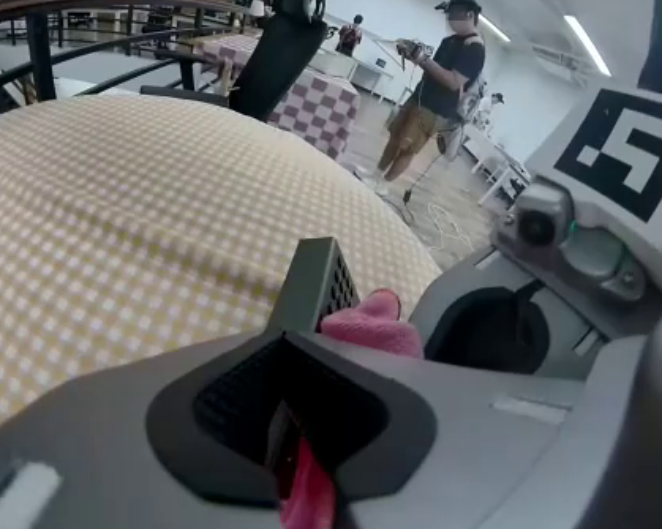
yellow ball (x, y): Can't see any yellow ball
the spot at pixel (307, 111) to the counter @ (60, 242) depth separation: 109.4 centimeters
